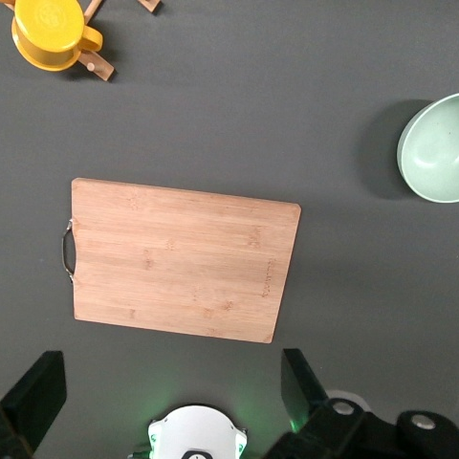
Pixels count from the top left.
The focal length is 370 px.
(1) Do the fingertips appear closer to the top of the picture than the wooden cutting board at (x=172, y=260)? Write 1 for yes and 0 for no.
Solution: 0
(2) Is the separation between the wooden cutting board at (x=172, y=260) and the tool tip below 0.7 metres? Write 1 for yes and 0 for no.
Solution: 1
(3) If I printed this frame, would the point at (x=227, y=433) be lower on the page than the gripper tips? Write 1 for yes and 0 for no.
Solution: 1
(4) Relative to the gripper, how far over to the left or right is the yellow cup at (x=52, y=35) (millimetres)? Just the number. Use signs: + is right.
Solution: -140
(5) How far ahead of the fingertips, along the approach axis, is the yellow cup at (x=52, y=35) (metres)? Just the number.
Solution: 0.237
